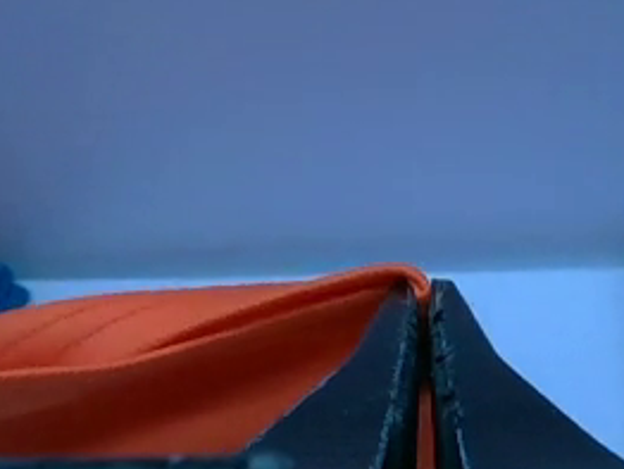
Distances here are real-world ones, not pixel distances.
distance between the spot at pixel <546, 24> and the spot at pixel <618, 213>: 8.7 inches
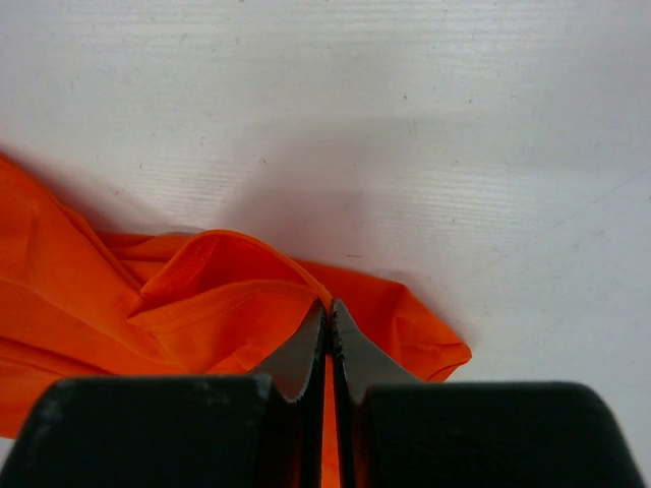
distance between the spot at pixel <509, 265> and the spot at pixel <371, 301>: 3.6 inches
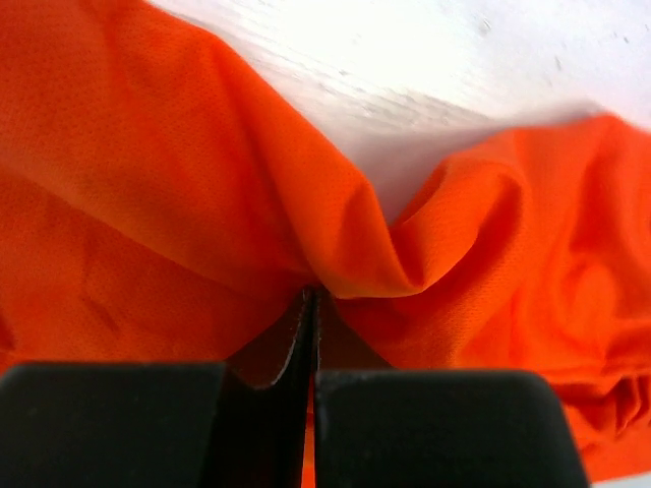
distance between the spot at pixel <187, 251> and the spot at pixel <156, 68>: 2.1 inches
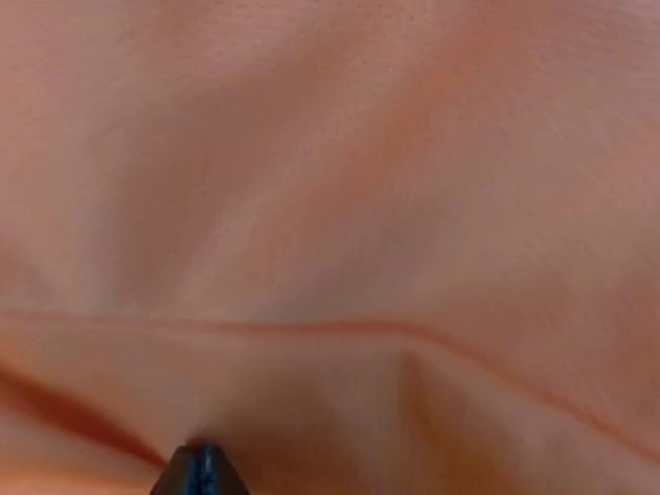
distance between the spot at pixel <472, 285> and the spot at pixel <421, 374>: 0.7 inches
